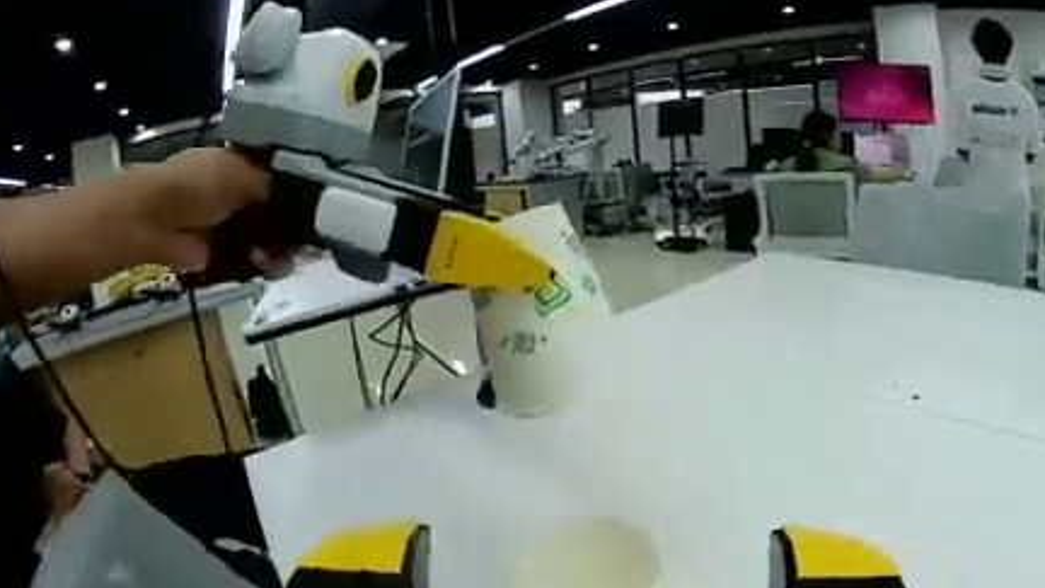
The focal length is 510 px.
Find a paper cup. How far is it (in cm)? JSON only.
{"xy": [535, 335], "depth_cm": 20.5}
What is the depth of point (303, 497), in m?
0.41
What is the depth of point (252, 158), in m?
0.19
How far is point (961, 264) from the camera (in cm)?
90.7
